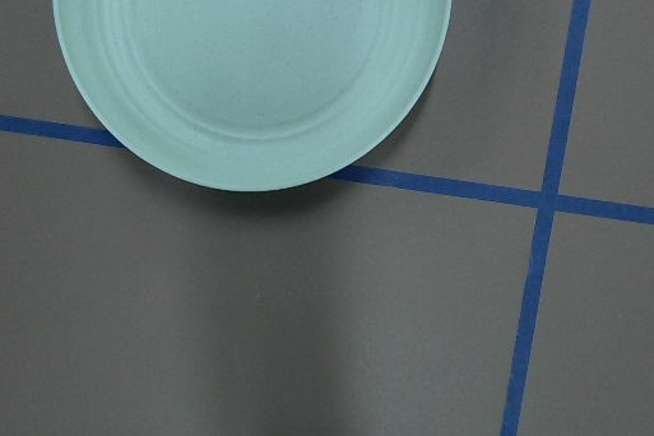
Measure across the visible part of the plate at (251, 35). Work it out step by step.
Actual size ≈ 22.1 cm
Opposite edges: (59, 40), (444, 40)
Apparent size = 444 - 59 = 385 px
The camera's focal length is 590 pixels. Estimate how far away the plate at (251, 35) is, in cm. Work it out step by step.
Distance = focal length * actual size / apparent size = 590 * 22.1 / 385 = 33.9 cm
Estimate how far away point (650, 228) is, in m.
0.357
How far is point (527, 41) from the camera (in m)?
0.355
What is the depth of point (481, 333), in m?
0.367
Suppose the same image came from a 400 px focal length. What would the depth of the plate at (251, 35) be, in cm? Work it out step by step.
Distance = focal length * actual size / apparent size = 400 * 22.1 / 385 = 23.0 cm
